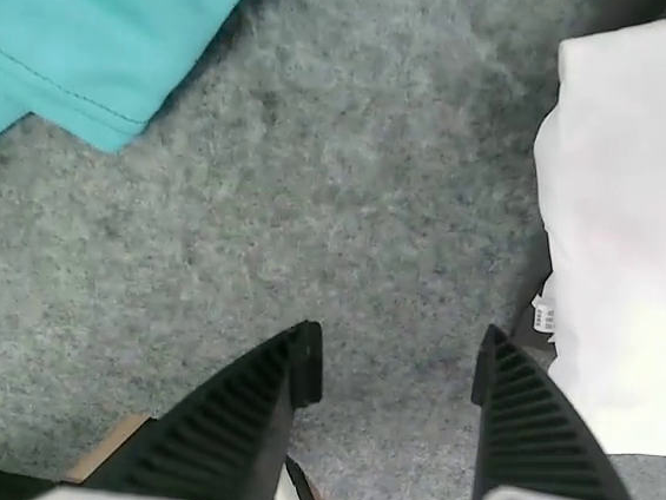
Query: how far between the surface at (343, 313) and the white shirt at (643, 239)
Result: about 0.11 metres
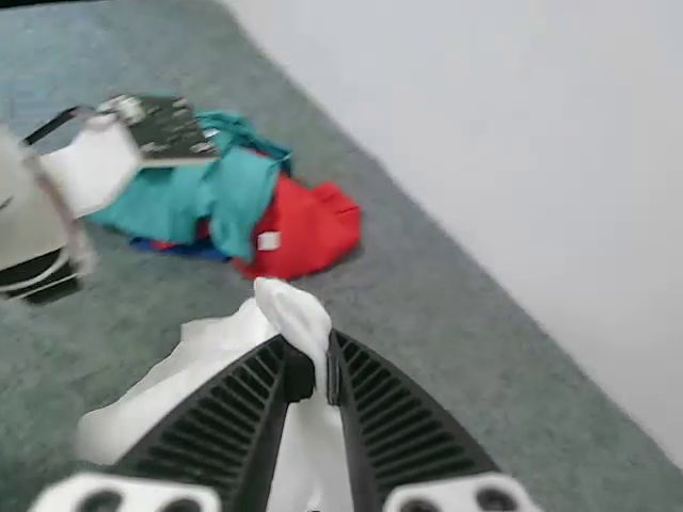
Query: how far between the pale wall at (501, 161) and the surface at (354, 136)
Result: about 0.20 metres
